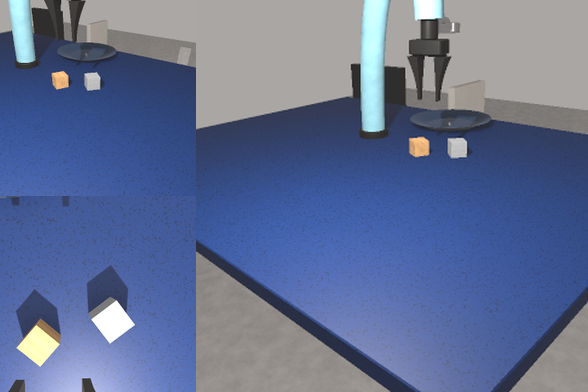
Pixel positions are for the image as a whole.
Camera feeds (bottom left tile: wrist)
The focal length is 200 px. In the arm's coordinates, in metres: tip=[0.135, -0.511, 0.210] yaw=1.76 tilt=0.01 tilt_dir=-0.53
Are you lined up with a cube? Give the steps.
Cube: pixel (39, 342)
Where the gripper would land: (60, 333)
Offset right in the image ≈ -0.025 m
Offset up in the image ≈ 0.000 m
Image right, in the arm's axes = (cos(yaw), sin(yaw)) = (cos(1.76), sin(1.76)) = (-0.188, 0.982)
Image up, in the arm's axes = (-sin(yaw), cos(yaw)) = (-0.982, -0.188)
Move = offset right * image right + offset up * image up = -0.025 * (-0.188, 0.982) + 0.000 * (-0.982, -0.188) = (0.005, -0.025) m
New position = tip + move = (0.135, -0.511) + (0.005, -0.025) = (0.140, -0.536) m
Length of the move = sqrt(0.005^2 + (-0.025)^2) = 0.025 m
Lined up (within 0.02 m)? 0.025 >= 0.02, so no
